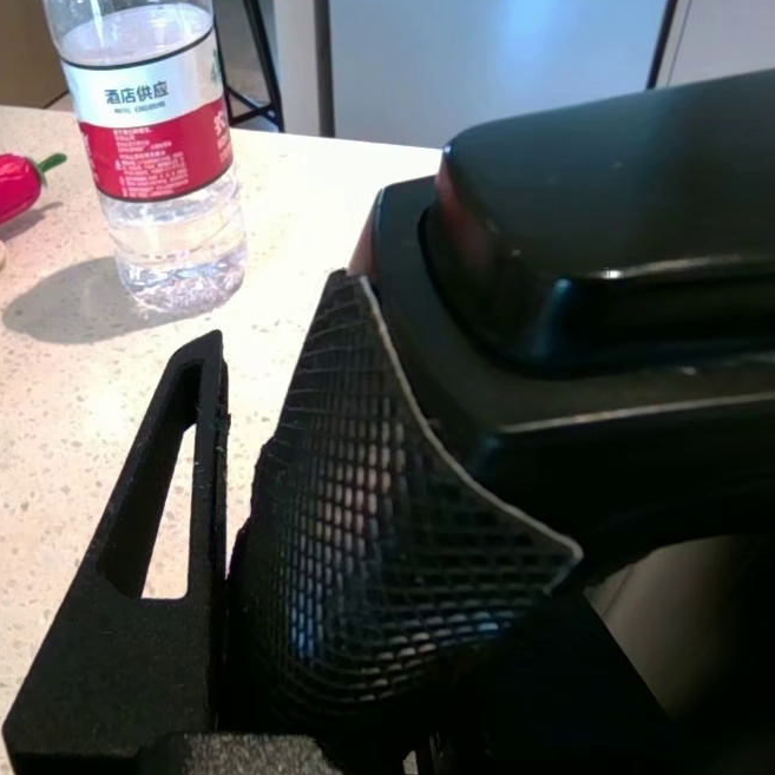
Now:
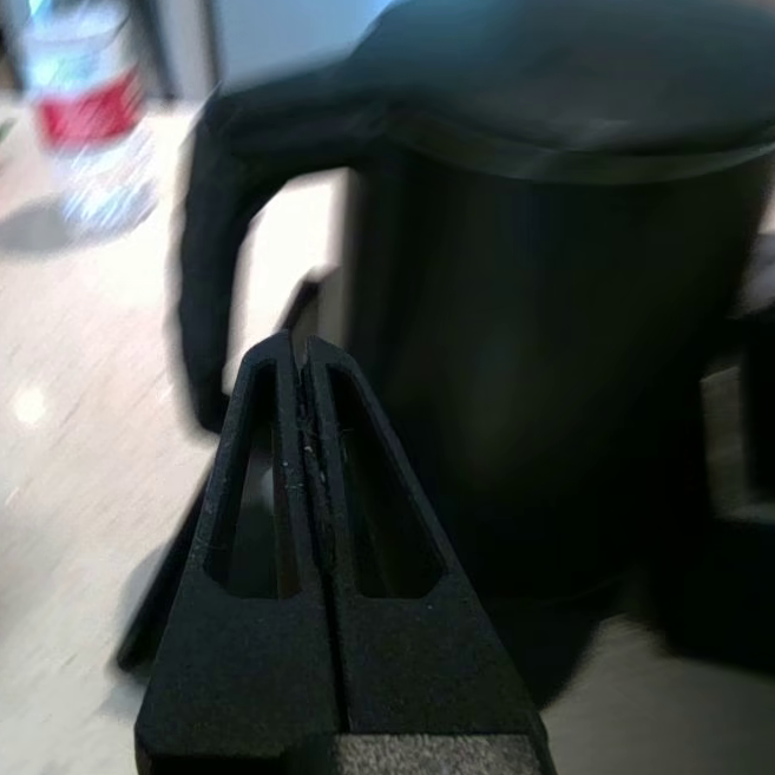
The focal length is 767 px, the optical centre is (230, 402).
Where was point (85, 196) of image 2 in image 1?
[150, 263]
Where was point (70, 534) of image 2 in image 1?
out of view
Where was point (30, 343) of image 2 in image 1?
[51, 488]
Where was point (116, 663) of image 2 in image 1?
out of view
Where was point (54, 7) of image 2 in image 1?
out of view
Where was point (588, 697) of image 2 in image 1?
out of view
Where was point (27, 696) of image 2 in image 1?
out of view
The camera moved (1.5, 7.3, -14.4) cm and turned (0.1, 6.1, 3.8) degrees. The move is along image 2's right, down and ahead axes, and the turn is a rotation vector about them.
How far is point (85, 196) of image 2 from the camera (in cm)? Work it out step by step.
In image 1: (150, 263)
Lens distortion: small
With the camera's turn undone = (150, 263) rotated by (-0.1, -6.1, -3.8) degrees = (57, 270)
Disparity in y = 270 - 196 = 74 px
Pixels from centre = 270 - 402 = -132 px
Depth = (focal length * move down - pixels from centre * move ahead) / disparity = (767 * 7.3 - (-132) * (-14.4)) / 74 = (5599.1 - 1900.8) / 74 = 3698.3 / 74 = 50.0 cm
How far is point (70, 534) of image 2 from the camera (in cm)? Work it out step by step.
In image 1: out of view, so can't triangulate
Depth ≈ 33.8 cm
